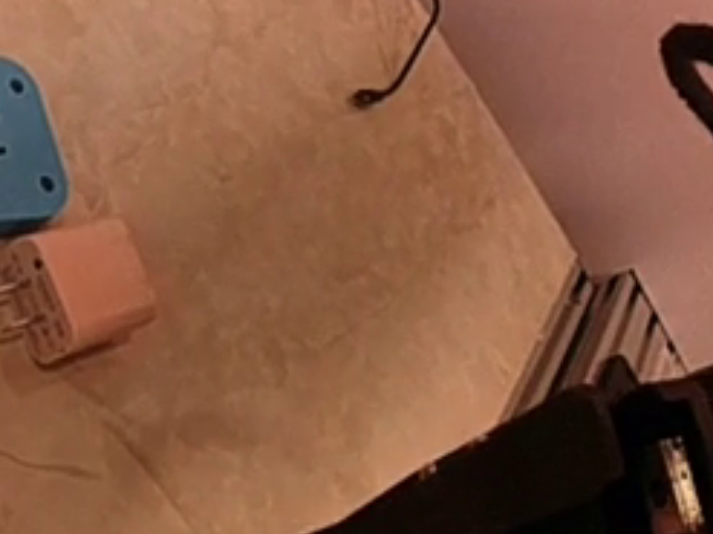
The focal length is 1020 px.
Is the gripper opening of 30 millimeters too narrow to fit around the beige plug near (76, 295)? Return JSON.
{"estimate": true}
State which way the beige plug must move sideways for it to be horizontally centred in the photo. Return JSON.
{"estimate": "right"}
